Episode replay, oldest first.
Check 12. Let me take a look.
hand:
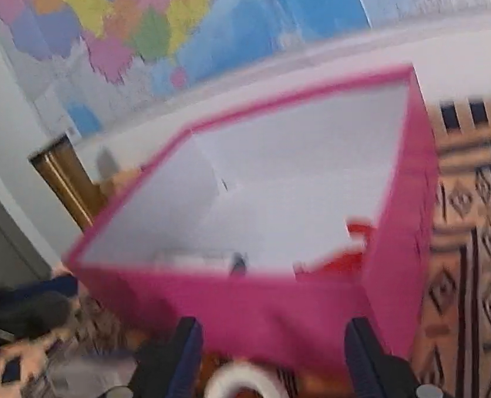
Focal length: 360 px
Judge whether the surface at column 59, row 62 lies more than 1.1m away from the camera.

no

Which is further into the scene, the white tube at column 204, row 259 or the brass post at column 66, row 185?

the brass post

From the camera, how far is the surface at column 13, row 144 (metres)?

0.986m

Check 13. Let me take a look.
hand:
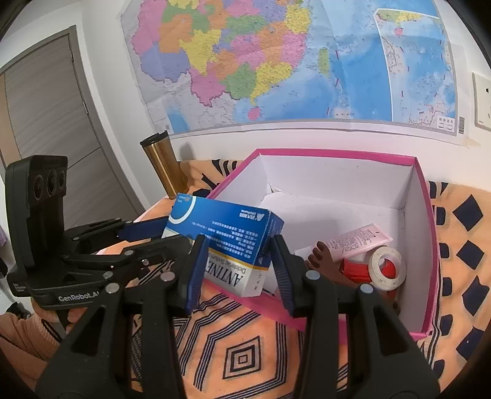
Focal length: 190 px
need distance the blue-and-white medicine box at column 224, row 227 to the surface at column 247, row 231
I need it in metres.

0.019m

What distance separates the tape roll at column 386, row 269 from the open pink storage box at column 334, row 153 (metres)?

0.191m

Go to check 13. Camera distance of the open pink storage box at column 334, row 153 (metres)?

0.267m

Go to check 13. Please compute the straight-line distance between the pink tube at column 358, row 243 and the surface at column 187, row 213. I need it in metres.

0.219m

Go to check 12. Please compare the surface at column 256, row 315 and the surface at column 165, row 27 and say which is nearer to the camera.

the surface at column 256, row 315

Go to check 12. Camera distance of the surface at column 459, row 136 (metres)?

0.302m

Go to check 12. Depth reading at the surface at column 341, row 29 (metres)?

0.334m

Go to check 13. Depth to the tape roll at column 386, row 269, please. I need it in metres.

0.171m

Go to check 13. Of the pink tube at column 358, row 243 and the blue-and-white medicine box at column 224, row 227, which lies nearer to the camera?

the blue-and-white medicine box

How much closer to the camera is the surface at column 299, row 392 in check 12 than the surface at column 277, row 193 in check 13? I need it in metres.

0.182m

